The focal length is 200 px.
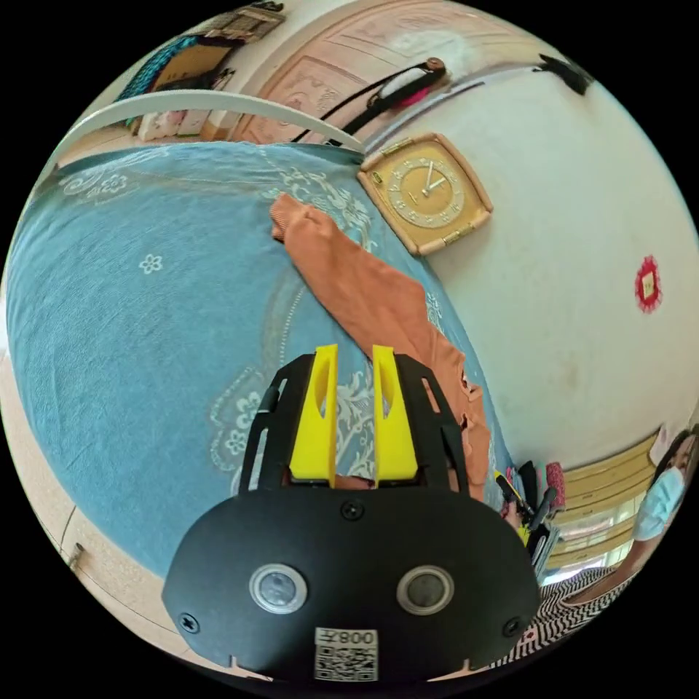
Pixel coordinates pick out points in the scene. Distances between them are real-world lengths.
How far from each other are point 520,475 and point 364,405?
1682mm

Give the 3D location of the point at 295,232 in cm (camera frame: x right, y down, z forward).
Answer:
(-10.1, -22.2, 31.9)

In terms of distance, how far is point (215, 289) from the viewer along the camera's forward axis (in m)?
0.225

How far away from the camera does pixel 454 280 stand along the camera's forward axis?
827 millimetres

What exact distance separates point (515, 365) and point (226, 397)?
128.0 centimetres

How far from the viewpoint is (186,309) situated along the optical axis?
0.636ft

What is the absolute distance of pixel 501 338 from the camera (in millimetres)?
885

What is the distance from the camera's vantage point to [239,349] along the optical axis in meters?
0.233

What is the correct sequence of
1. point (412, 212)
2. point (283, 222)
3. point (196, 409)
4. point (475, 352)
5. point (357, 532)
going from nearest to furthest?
1. point (357, 532)
2. point (196, 409)
3. point (283, 222)
4. point (412, 212)
5. point (475, 352)

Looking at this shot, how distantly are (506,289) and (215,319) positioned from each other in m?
1.032

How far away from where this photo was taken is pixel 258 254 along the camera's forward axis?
0.924 ft

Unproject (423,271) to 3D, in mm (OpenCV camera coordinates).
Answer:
(287, -348, 762)

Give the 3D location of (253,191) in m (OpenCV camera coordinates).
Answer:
(-0.194, -0.324, 0.294)

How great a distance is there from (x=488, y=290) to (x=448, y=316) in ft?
0.788

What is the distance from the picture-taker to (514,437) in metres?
1.278

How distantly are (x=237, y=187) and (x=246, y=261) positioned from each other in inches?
7.26

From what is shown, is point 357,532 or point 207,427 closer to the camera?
point 357,532

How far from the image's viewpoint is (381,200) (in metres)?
0.607

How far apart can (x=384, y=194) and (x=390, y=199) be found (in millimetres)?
29

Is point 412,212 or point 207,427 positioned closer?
point 207,427

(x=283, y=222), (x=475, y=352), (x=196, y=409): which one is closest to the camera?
(x=196, y=409)

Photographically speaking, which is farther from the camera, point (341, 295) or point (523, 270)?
point (523, 270)

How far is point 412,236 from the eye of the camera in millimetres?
660
